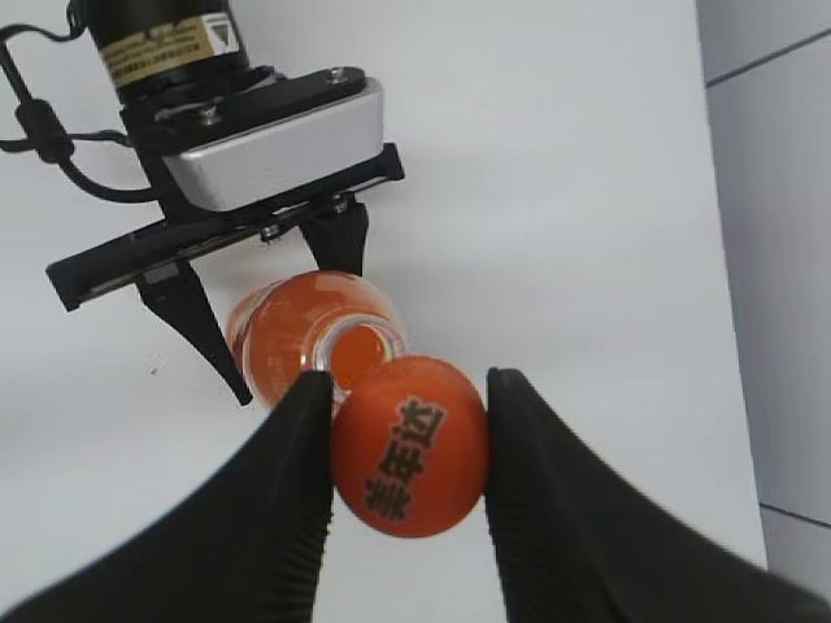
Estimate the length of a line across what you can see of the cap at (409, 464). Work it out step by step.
Physical size ≈ 3.2 cm
Edges: (409, 354), (409, 537)
Size in pixels = 537 - 354 = 183 px
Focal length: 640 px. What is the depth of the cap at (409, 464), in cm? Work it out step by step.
Depth = focal length × physical size / size in pixels = 640 × 3.2 / 183 = 11.2 cm
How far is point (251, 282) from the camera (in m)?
0.398
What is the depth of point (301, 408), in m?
0.100
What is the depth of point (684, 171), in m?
0.501
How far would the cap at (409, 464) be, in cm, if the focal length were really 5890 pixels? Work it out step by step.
Depth = focal length × physical size / size in pixels = 5890 × 3.2 / 183 = 103.0 cm
